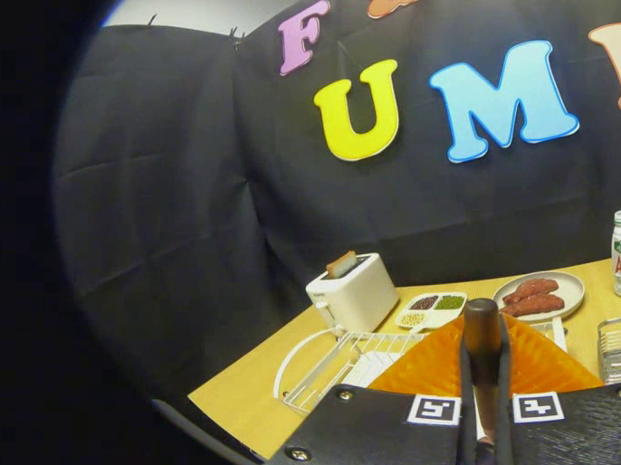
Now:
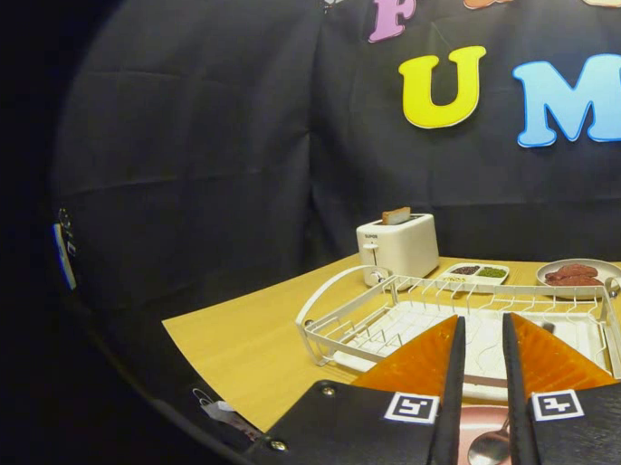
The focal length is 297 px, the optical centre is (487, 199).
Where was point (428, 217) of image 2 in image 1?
[374, 257]
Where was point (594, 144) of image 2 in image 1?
[530, 146]
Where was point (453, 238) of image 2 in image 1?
[407, 267]
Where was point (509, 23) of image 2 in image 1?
[418, 28]
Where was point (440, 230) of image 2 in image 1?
[391, 264]
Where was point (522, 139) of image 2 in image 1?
[453, 154]
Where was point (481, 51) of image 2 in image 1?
[392, 64]
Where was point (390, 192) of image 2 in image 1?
[335, 233]
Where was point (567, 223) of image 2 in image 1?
[519, 234]
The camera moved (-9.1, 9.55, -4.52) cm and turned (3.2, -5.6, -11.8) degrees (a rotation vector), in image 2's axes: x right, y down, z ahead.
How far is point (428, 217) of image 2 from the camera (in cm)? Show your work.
Same point in image 1: (374, 257)
Lens distortion: too large to triangulate
Estimated depth ~ 73.1 cm
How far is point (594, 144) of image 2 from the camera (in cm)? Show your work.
Same point in image 1: (530, 146)
Lens distortion: too large to triangulate
Estimated depth ~ 77.4 cm
